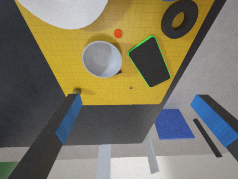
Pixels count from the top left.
**Question:** Which one is closer to the lens, the phone at [150, 61] or the coin at [117, 33], in this image?
**Answer:** the coin

**Question:** The spot at [143, 139] and the bowl at [101, 59]: which one is nearer to the camera?
**Answer:** the bowl at [101, 59]

**Question:** The spot at [163, 111] and the ball at [77, 91]: which of them is farther from the lens?
**Answer:** the spot at [163, 111]

**Question:** How far is it from the bowl at [101, 59] over to the spot at [46, 14]?
**Answer:** roughly 0.133 m

**Question:** Distance, the coin at [117, 33] to the phone at [150, 61]?
**Answer:** roughly 0.111 m

**Question:** depth check: the spot at [187, 50] vs the spot at [137, 120], which is farther
**Answer:** the spot at [137, 120]

**Question:** How far from the camera would you say the spot at [46, 14] is?
**Answer:** roughly 0.181 m

**Question:** What is the distance between the spot at [125, 86] and the ball at [77, 91], measured point to point?
**Answer:** roughly 0.161 m

